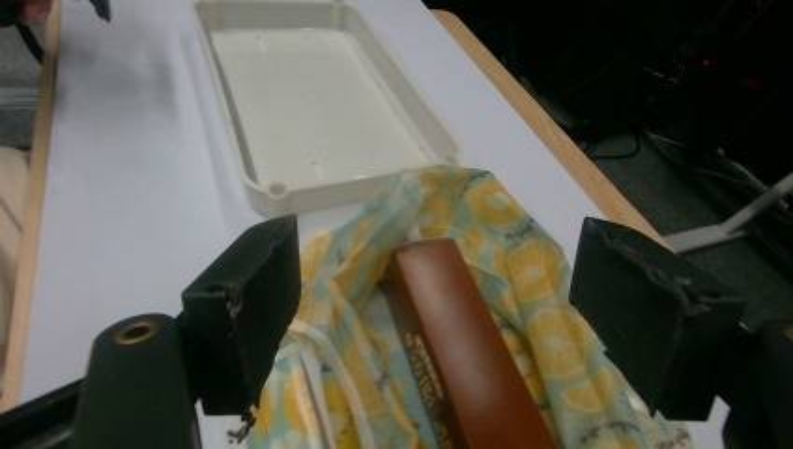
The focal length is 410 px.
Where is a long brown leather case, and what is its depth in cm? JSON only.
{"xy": [483, 412], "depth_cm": 22.5}
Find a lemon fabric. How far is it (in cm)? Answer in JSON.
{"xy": [339, 393], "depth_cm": 24.6}
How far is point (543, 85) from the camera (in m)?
1.720
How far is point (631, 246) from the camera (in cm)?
8.2
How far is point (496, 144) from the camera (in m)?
0.476
